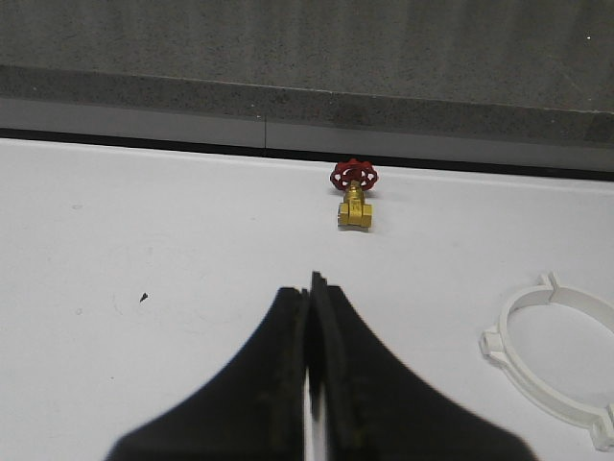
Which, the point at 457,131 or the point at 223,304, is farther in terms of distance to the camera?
the point at 457,131

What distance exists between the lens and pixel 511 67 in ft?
1.943

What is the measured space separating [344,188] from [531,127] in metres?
0.220

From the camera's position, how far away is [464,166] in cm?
59.8

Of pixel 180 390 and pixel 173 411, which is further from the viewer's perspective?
pixel 180 390

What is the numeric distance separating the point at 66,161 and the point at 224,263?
253 mm

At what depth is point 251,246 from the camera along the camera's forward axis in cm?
46.6

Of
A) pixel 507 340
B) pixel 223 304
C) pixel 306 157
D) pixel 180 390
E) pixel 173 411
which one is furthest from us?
pixel 306 157

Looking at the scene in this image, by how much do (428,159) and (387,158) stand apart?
51mm

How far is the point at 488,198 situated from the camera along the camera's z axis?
0.547 meters

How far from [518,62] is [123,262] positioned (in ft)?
1.735

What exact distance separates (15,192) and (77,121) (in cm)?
11.4

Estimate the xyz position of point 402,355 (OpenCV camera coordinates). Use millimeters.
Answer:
(76, 118, 382)

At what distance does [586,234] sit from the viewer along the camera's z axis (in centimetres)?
50.8

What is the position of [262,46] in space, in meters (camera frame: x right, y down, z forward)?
(-0.058, -0.207, 0.601)

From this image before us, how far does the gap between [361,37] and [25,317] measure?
0.482 m

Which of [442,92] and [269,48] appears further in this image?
[269,48]

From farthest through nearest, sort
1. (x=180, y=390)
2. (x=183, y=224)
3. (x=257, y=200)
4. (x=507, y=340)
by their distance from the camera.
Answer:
1. (x=257, y=200)
2. (x=183, y=224)
3. (x=507, y=340)
4. (x=180, y=390)

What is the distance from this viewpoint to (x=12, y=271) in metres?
0.424

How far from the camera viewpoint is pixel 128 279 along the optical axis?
0.424 meters

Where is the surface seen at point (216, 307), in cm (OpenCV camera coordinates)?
(-7.9, 8.5, 40.7)

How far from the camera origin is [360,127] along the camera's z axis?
21.89 inches

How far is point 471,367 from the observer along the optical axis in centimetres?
37.7
